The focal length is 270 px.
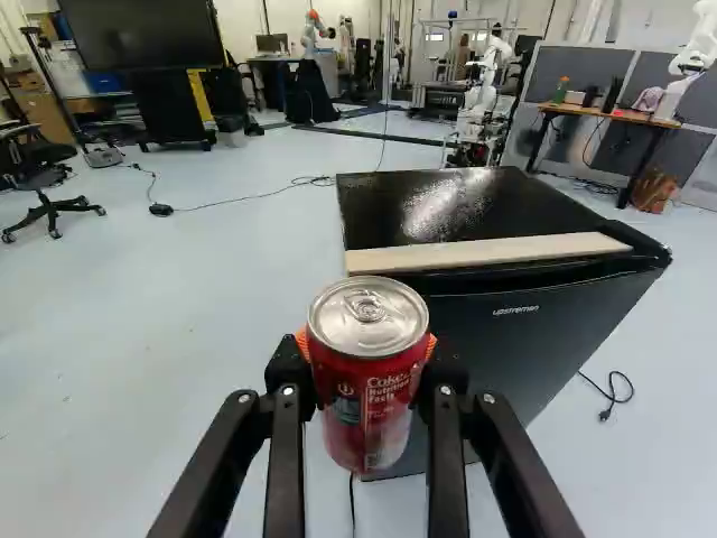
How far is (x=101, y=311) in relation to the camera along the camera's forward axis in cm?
134.0

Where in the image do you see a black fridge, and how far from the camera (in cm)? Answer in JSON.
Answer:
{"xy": [528, 349], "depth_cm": 46.3}

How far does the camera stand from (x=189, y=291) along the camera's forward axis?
1462 millimetres

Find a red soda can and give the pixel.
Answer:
(370, 421)

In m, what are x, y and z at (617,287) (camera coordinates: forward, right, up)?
(0.393, 0.368, -0.008)

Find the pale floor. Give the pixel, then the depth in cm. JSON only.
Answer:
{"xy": [168, 370], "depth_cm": 109.0}

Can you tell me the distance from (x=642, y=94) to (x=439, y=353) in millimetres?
3666

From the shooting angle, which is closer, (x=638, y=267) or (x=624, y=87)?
(x=638, y=267)

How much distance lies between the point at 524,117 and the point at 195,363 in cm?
382.6

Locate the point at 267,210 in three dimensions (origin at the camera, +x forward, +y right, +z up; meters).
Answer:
(2.254, -0.858, 0.604)

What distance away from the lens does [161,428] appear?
0.916m

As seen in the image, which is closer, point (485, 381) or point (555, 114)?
point (485, 381)

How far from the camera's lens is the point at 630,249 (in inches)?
15.74

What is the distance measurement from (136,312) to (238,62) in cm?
664.3

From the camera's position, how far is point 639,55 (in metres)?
2.252

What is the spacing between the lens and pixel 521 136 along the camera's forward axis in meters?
3.122

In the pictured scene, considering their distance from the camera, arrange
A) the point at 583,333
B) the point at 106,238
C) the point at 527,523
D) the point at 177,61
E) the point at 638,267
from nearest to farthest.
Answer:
1. the point at 527,523
2. the point at 638,267
3. the point at 583,333
4. the point at 106,238
5. the point at 177,61

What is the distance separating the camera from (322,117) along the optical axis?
514.6cm

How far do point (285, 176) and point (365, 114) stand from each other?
12.897 ft

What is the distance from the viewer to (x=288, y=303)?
1.404 metres
